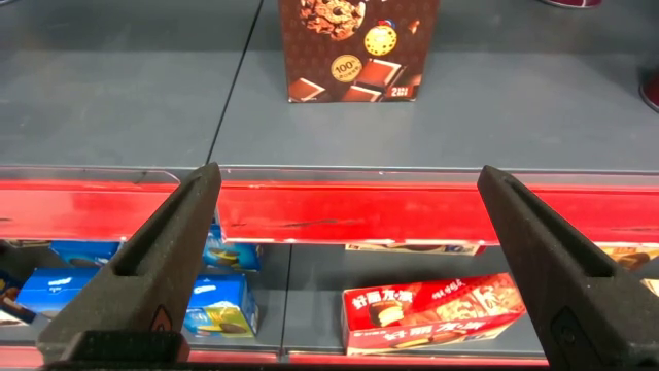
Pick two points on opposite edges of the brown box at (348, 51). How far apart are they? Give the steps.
Physical size ≈ 8.8 cm
Endpoints: (283, 51), (427, 51)
Size in the image = 427 − 283 = 144 px
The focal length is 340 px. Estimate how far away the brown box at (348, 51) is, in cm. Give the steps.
Distance from the camera = focal length × physical size ÷ size in the image = 340 × 8.8 ÷ 144 = 20.8 cm
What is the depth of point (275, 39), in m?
0.291
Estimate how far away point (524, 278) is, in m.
0.096
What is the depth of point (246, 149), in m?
0.207
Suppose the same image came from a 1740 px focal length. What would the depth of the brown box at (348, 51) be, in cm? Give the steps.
Distance from the camera = focal length × physical size ÷ size in the image = 1740 × 8.8 ÷ 144 = 106.3 cm
